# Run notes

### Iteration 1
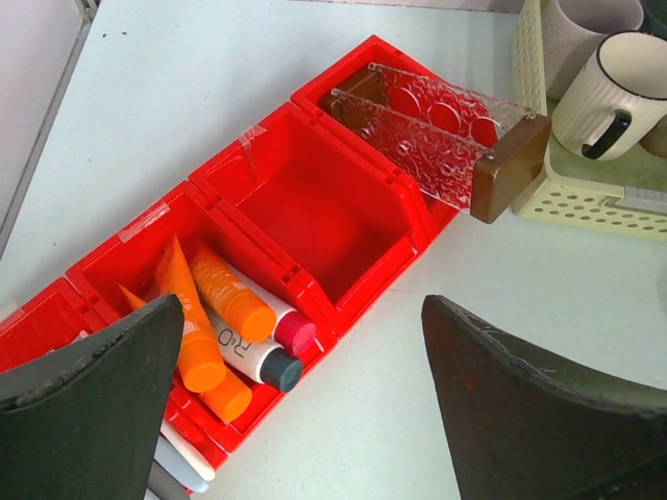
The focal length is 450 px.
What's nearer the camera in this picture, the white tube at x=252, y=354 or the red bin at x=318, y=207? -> white tube
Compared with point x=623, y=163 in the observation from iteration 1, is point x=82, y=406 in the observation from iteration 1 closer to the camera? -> yes

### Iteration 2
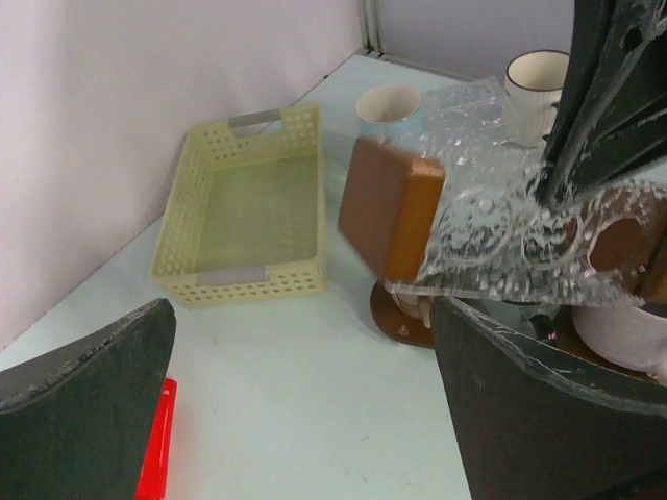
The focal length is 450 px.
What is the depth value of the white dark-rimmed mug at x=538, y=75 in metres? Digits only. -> 0.611
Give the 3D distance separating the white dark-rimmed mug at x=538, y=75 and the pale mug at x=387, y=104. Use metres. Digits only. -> 0.205
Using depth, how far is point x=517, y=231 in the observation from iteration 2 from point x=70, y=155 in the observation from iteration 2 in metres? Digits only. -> 0.564
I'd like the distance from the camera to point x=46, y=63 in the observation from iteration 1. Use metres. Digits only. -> 0.524

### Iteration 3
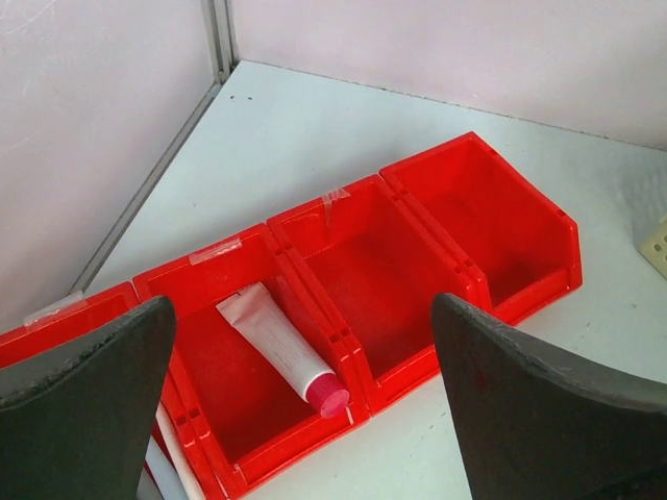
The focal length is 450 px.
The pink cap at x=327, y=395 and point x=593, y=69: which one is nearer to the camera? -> pink cap at x=327, y=395
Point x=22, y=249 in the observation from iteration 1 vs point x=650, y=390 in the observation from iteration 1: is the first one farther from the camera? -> yes
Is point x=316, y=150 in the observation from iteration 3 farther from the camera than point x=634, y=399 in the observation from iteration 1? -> yes
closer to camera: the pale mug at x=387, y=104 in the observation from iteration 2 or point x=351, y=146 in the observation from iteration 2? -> pale mug at x=387, y=104 in the observation from iteration 2
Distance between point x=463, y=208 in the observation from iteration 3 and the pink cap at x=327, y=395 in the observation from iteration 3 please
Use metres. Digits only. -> 0.281
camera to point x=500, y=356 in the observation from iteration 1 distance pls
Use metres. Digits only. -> 0.093
